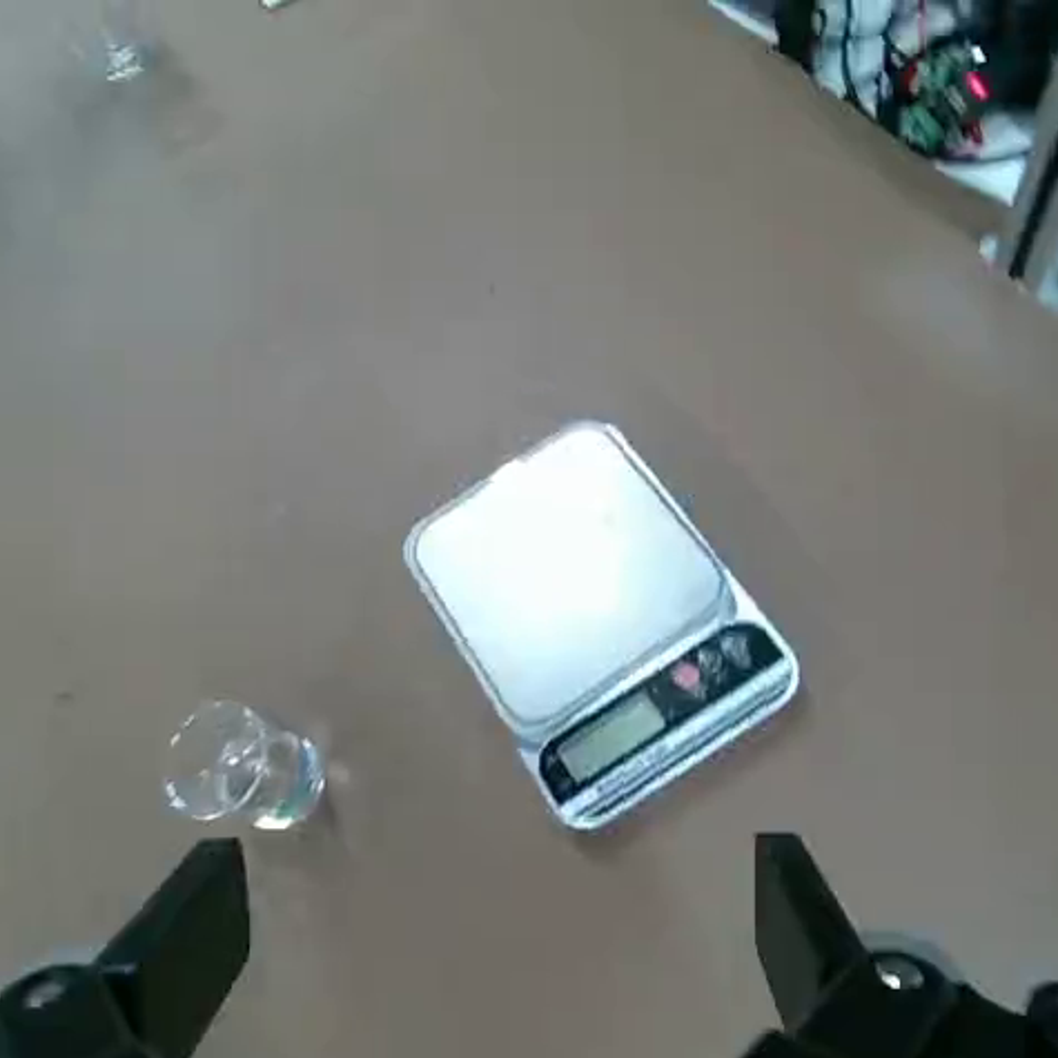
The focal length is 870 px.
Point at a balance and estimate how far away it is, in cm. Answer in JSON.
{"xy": [624, 655], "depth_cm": 44.2}
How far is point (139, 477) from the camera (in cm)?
61.4
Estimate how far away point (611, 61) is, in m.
0.704
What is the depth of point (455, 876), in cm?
44.9
